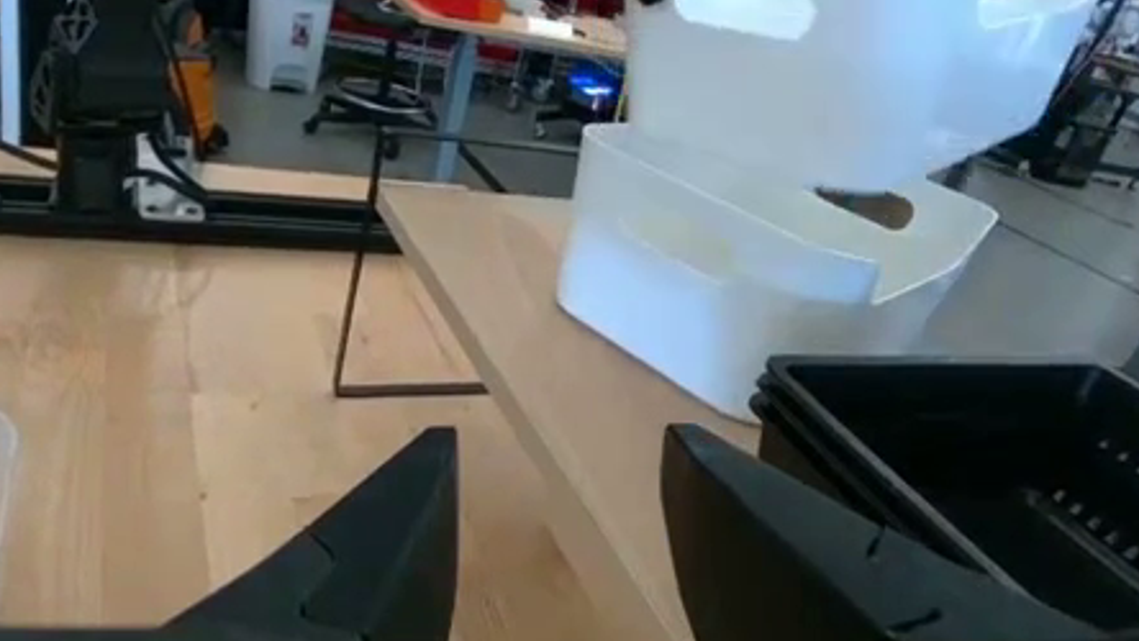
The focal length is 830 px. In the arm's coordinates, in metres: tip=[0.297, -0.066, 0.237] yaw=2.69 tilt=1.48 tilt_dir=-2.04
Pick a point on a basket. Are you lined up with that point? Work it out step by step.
Basket: at (860, 39)
Spot straight below the gripper: below the picture
Offset right in the picture ~ 0.107 m
Offset up in the picture ~ 0.194 m
Picture right, in the arm's axes = (cos(yaw), sin(yaw)) = (cos(2.69), sin(2.69)) = (-0.900, 0.436)
Picture up, in the arm's axes = (-sin(yaw), cos(yaw)) = (-0.436, -0.900)
Move = offset right * picture right + offset up * picture up = 0.107 * (-0.900, 0.436) + 0.194 * (-0.436, -0.900) = (-0.181, -0.128) m
Goal = tip + move = (0.297, -0.066) + (-0.181, -0.128) = (0.116, -0.194) m
Length of the move = sqrt((-0.181)**2 + (-0.128)**2) = 0.222 m
Lined up (within 0.02 m)? 0.222 >= 0.02, so no
